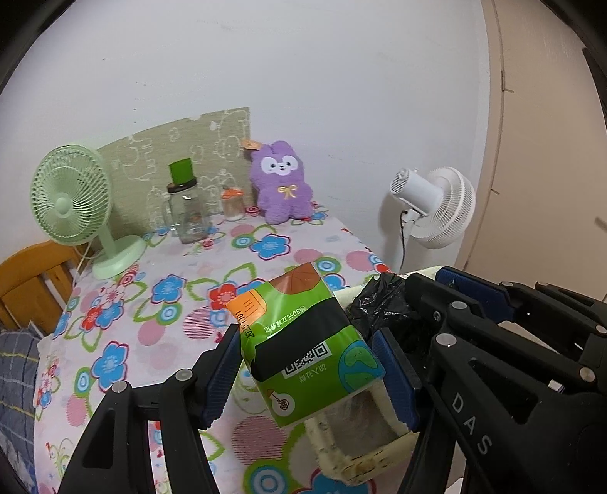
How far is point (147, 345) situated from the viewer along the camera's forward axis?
0.895 ft

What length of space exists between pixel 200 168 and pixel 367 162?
51.3 cm

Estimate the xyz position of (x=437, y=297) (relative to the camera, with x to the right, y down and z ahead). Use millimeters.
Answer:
(65, 23, 99)

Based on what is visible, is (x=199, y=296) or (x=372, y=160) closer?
(x=199, y=296)

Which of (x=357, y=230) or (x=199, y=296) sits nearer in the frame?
(x=199, y=296)

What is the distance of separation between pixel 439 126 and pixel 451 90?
18.1cm

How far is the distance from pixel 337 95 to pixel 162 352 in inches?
28.60

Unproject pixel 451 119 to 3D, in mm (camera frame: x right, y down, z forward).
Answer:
(596, -537, 731)

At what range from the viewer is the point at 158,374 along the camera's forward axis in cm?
23.6

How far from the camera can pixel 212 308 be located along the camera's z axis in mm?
340

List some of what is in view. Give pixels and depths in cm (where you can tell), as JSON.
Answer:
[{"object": "green lid", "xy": [181, 171], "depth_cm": 43.6}, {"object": "small orange-lidded jar", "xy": [233, 203], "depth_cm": 56.2}, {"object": "green desk fan", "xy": [74, 205]}, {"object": "purple plush bunny", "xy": [280, 182], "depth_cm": 54.1}, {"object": "green tissue pack", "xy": [305, 340], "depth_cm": 10.0}, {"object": "black bag", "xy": [382, 310], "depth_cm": 12.9}]

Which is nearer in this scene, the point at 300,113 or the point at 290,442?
the point at 290,442

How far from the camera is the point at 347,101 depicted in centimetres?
60.1

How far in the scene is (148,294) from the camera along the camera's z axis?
367 millimetres

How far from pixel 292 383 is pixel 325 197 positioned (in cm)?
69.5

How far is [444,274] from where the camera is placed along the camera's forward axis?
0.402 ft

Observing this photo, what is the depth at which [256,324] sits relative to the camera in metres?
0.109

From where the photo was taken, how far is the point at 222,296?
36.2cm
